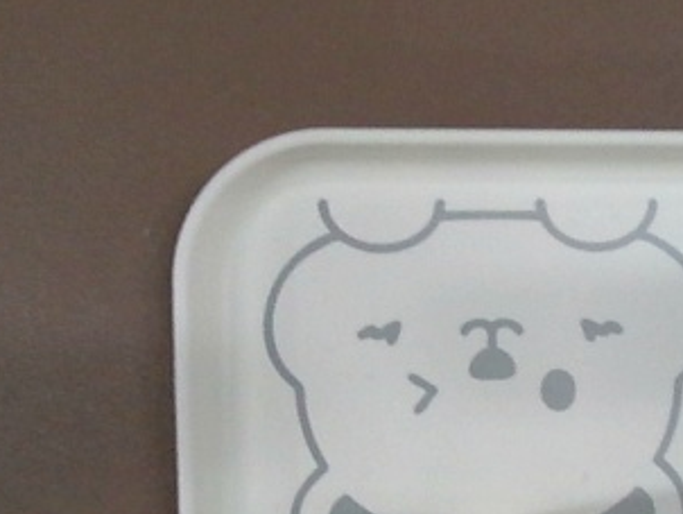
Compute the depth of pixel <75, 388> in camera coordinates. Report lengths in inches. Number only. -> 8.2
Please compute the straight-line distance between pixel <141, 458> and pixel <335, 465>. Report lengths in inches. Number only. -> 1.8
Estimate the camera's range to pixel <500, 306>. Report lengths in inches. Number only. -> 7.9
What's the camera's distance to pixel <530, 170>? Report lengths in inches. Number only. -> 8.0
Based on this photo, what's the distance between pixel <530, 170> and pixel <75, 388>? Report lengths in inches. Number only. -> 4.6
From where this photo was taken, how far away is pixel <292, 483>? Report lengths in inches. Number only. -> 7.9
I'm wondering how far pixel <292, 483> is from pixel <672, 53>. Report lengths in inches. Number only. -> 5.3
